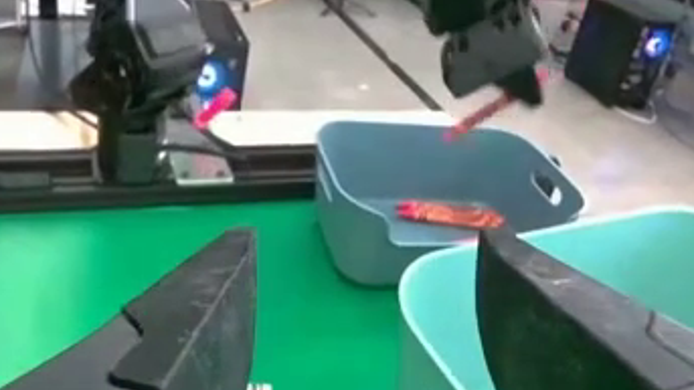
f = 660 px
| more remote of the surface at (284, 332) and the surface at (290, 79) | the surface at (290, 79) |
| dist the surface at (381, 354) to the surface at (290, 79) | 2662 millimetres |
| the surface at (381, 354) depth estimate | 454 millimetres |
| sensor-to-surface at (53, 73) distance | 2271 millimetres |
